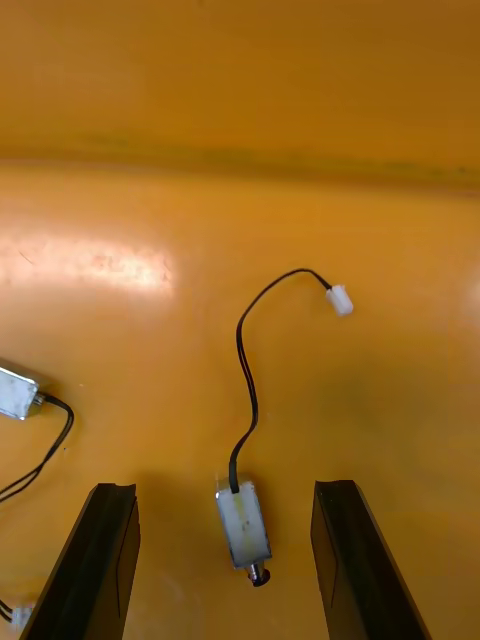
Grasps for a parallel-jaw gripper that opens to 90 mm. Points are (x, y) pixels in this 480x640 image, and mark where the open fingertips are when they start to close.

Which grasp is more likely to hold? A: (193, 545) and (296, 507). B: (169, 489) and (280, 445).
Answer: A

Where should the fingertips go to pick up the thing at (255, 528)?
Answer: [[186, 543], [301, 509]]

